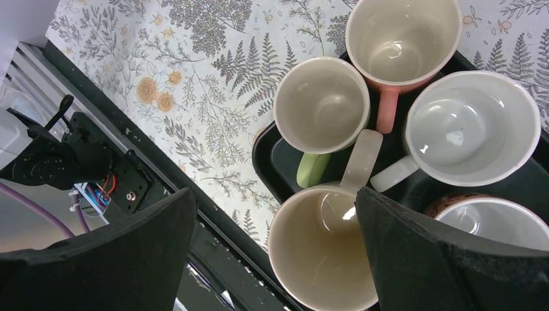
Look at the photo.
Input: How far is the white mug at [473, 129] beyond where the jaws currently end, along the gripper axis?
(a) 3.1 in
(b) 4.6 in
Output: (b) 4.6 in
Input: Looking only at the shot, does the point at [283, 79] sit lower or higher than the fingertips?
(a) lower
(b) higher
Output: (b) higher
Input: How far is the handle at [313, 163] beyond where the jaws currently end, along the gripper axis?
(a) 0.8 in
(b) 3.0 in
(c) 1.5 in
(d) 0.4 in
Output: (b) 3.0 in
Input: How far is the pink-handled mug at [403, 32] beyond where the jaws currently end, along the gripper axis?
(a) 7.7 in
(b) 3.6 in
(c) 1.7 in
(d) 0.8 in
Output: (a) 7.7 in
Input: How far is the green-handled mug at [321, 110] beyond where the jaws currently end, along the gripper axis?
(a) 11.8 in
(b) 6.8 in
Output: (b) 6.8 in
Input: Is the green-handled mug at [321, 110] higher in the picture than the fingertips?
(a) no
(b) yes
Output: (b) yes
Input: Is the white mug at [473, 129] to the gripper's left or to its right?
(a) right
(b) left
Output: (a) right
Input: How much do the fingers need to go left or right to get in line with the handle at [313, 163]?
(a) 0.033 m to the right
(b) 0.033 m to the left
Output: (a) 0.033 m to the right
